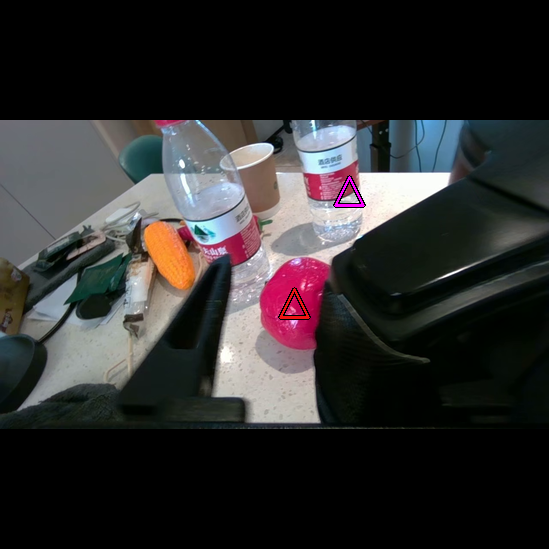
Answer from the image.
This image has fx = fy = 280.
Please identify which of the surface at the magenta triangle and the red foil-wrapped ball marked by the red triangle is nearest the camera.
The red foil-wrapped ball marked by the red triangle is nearer.
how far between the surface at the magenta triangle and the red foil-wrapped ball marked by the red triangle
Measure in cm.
About 16.3 cm, straight-line.
